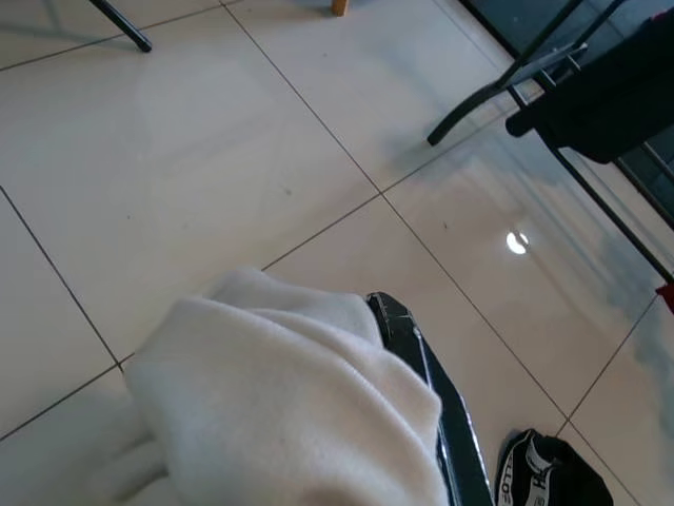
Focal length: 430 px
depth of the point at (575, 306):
94 cm
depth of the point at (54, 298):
66 cm
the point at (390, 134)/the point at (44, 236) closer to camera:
the point at (44, 236)
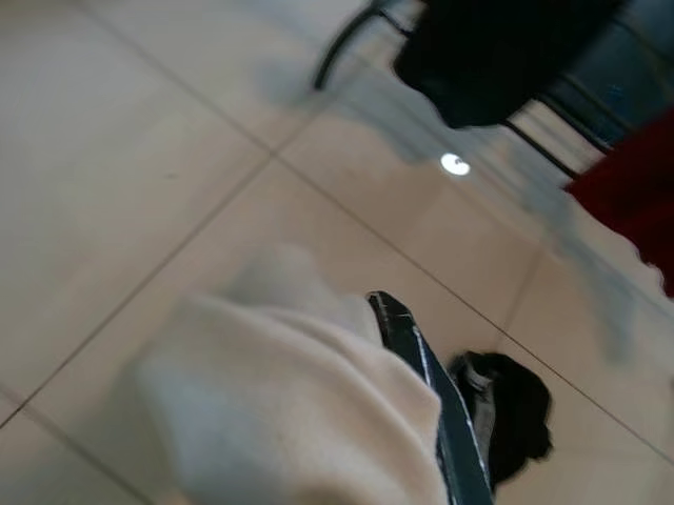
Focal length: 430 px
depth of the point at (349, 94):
95 cm
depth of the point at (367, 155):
91 cm
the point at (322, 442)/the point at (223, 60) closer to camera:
the point at (322, 442)
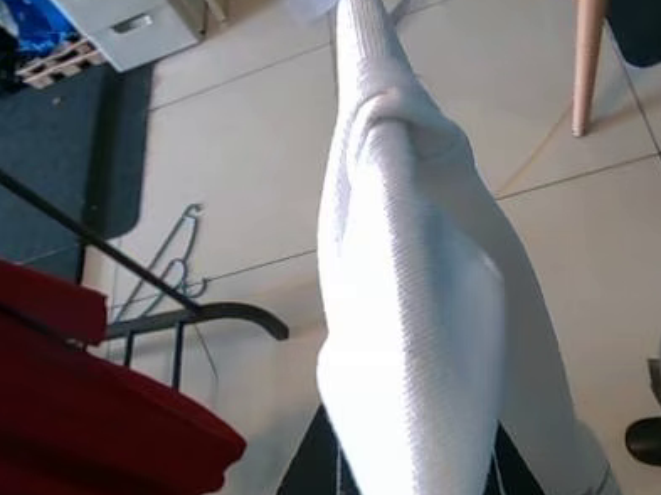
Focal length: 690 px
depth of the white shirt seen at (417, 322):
7 cm
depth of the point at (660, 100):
115 cm
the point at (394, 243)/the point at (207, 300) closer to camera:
the point at (394, 243)
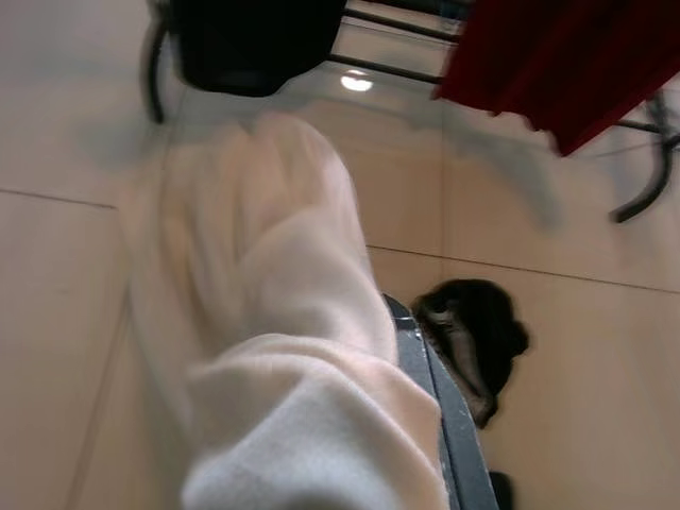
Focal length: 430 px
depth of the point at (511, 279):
86 cm
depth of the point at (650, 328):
88 cm
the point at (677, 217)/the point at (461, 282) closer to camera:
the point at (461, 282)
